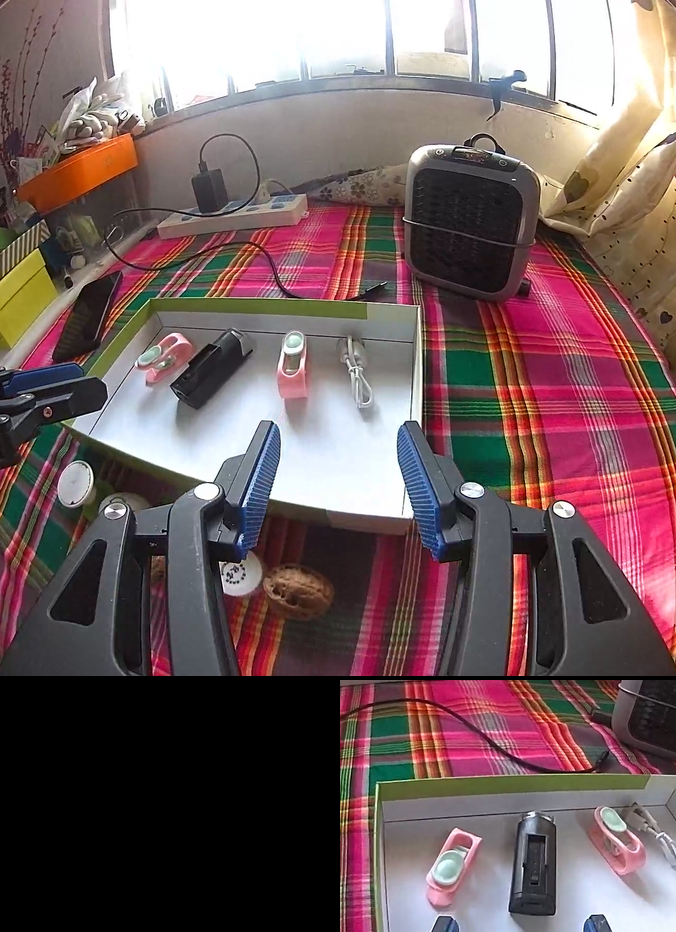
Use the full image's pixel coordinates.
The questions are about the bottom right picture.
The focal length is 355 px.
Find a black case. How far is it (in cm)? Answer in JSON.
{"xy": [535, 870], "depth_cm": 20.1}
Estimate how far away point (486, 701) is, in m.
0.36
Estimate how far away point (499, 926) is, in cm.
19.5
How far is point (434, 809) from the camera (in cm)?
23.1
